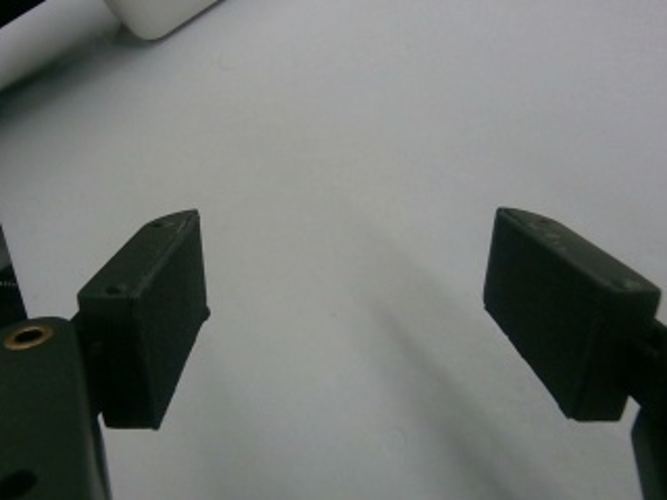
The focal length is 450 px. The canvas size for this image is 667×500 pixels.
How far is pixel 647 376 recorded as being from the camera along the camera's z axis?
7.3 cm

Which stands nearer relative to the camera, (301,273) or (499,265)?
(499,265)

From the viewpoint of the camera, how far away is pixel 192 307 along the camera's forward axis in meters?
0.096

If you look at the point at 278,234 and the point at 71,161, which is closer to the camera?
the point at 278,234

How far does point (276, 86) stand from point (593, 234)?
189 mm

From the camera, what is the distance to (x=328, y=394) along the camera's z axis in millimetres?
159

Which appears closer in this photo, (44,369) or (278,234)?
(44,369)

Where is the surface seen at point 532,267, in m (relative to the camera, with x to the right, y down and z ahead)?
(0.039, 0.003, 0.091)

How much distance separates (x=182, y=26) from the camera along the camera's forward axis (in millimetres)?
348

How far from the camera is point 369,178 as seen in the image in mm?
211

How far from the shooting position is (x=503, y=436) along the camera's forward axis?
5.44 inches

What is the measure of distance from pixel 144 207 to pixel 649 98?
9.55 inches

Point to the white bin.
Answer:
[157,15]

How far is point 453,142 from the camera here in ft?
0.688

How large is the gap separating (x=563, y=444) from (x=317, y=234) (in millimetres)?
118

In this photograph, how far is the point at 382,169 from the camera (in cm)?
21.2

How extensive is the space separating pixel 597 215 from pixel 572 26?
0.392 ft

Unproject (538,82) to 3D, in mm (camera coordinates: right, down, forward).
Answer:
(97, -79, 217)
